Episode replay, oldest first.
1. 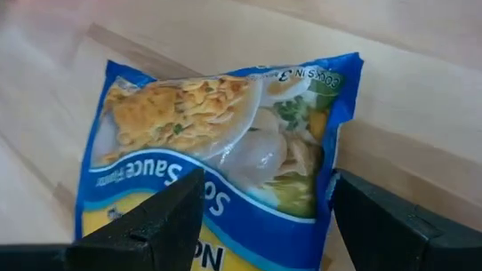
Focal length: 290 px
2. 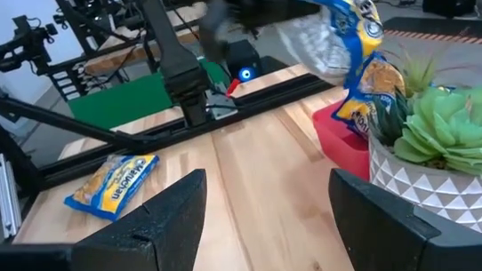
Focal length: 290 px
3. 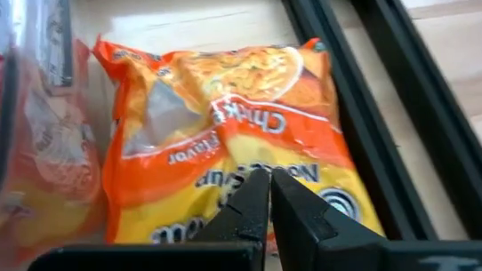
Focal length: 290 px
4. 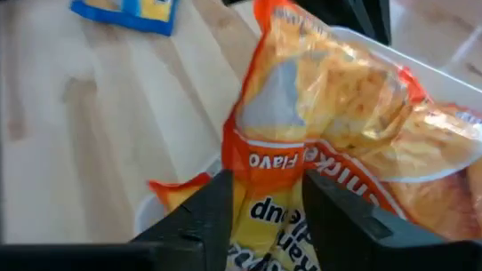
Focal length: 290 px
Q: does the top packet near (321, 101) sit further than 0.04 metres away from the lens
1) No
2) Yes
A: 2
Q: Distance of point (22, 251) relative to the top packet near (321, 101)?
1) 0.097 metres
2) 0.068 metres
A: 1
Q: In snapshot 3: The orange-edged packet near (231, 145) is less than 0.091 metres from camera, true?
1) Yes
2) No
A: 2
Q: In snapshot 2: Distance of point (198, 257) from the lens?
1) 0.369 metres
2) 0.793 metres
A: 1
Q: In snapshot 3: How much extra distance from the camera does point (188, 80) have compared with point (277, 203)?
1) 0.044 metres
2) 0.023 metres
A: 1
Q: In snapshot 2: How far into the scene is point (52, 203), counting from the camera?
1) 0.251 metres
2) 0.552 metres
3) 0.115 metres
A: 2
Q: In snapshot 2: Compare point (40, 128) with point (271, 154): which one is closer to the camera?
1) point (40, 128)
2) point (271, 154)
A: 2
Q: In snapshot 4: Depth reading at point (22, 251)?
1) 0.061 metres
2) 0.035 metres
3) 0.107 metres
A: 2
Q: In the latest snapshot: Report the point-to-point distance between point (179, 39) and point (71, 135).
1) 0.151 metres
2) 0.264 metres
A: 1
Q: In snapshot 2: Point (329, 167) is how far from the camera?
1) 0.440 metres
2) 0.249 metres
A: 1
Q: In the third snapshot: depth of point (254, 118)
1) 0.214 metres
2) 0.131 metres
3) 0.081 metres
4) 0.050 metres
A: 2
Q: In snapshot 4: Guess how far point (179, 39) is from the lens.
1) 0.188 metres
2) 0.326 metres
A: 2
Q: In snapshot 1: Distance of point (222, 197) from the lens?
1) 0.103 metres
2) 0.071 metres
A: 1
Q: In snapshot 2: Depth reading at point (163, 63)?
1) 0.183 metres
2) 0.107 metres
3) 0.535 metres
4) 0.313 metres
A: 3
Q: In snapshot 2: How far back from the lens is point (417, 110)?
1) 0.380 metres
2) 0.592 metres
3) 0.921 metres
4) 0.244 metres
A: 4
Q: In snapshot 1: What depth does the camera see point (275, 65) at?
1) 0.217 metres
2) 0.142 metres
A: 2
